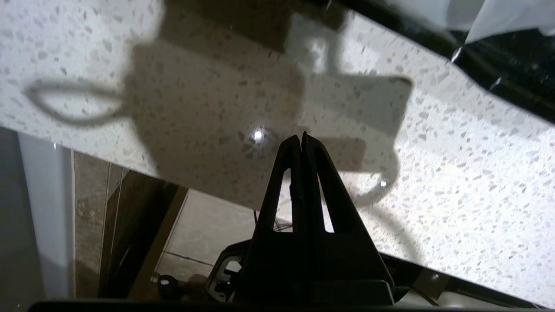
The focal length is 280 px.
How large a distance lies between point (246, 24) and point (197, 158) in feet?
0.235

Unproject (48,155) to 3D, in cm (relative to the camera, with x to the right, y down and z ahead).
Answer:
(-37.4, -0.1, 45.3)

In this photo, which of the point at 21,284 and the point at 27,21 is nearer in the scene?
the point at 27,21

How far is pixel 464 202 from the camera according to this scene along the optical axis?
159mm

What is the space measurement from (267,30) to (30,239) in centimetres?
75.7

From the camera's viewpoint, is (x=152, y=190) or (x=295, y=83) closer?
(x=295, y=83)

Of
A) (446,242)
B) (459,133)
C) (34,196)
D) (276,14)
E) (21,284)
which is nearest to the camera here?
(276,14)

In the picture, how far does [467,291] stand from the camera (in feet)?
1.338

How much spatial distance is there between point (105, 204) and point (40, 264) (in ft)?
0.972

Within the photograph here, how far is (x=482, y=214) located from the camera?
164mm

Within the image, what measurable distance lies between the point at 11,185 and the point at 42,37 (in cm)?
54.6

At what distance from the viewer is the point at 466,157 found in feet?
0.454

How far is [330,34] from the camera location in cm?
10.6

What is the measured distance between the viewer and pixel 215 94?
123mm

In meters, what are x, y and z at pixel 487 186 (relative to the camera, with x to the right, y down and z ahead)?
(0.112, 0.016, 0.150)

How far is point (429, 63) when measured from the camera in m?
0.111

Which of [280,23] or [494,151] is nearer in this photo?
[280,23]

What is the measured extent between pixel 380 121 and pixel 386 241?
93 mm

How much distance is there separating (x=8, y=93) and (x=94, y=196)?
1.586 feet

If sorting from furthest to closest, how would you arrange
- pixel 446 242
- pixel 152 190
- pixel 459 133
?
pixel 152 190 > pixel 446 242 > pixel 459 133

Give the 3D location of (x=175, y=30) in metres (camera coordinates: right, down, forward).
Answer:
(-0.040, -0.049, 0.108)

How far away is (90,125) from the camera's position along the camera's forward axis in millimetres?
136

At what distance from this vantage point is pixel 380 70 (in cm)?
11.4
